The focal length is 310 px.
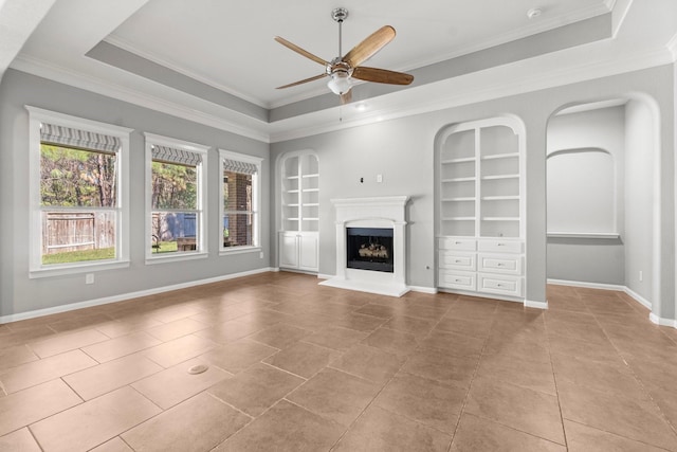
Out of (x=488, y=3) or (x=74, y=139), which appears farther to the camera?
(x=74, y=139)

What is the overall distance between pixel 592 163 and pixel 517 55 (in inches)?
108

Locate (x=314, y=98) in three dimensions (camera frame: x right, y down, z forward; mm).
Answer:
(-406, -2167, 5309)

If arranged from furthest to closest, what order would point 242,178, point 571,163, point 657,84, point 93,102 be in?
point 242,178
point 571,163
point 93,102
point 657,84

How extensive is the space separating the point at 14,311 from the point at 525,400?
5.17 meters

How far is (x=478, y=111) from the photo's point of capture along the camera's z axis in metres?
4.48

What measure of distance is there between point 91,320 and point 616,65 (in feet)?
22.1

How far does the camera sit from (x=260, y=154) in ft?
21.7

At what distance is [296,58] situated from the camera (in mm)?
4223

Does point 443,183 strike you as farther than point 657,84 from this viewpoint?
Yes

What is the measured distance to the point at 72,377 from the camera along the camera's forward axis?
230 cm

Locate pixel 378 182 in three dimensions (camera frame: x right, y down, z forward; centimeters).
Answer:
(69, -76, 544)

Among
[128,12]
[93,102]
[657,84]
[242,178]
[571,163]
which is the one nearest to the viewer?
[128,12]

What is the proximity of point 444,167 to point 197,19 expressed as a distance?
3895 mm

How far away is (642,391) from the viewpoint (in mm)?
2141

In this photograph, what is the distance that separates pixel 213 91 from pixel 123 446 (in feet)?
15.7

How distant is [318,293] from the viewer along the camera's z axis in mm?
4875

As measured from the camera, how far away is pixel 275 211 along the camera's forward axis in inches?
270

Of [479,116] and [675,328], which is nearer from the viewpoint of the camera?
[675,328]

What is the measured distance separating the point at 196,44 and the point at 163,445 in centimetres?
416

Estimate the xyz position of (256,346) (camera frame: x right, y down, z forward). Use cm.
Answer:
(-75, 111, 286)

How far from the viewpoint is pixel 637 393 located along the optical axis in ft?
6.93

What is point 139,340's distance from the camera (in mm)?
3004
